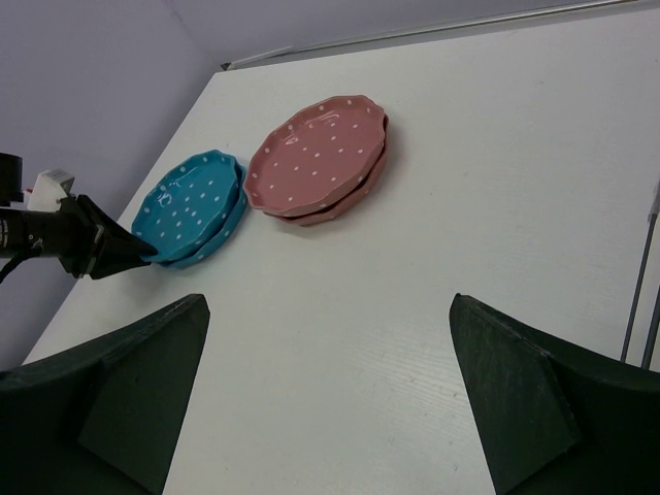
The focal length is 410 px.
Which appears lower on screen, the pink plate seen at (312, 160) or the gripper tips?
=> the gripper tips
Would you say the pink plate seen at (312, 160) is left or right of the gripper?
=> left
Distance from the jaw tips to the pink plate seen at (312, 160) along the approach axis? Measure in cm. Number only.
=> 32.9
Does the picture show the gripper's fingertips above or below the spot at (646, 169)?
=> below
